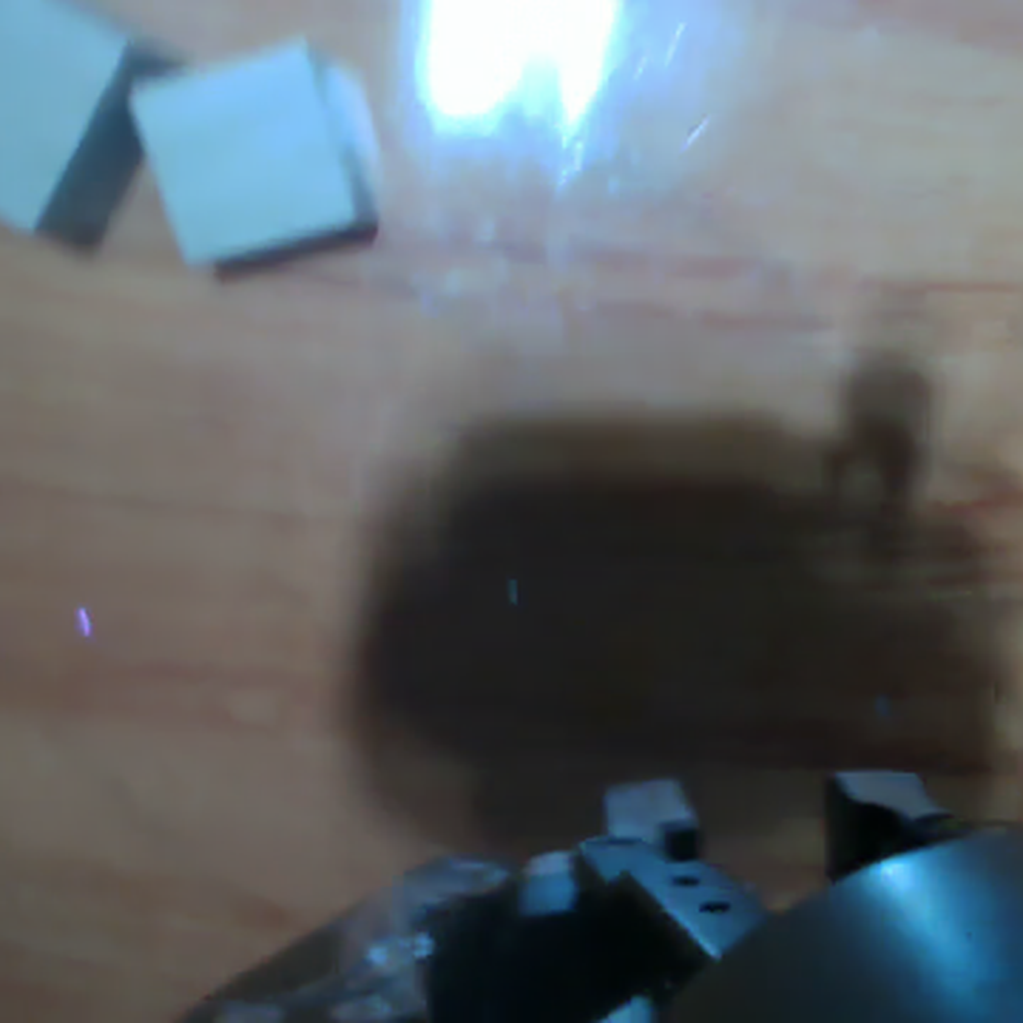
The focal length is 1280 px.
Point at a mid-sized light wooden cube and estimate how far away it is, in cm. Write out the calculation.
Position in the image: (254, 123)
Edges: (236, 60), (289, 255)
Span in pixels = sqrt((289 - 236)**2 + (255 - 60)**2) = 202 px
True span ~ 5.3 cm
Depth = focal length * true span / span in pixels = 1280 * 5.3 / 202 = 33.6 cm
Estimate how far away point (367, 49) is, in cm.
38.9
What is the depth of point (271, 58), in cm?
34.4
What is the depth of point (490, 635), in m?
0.431
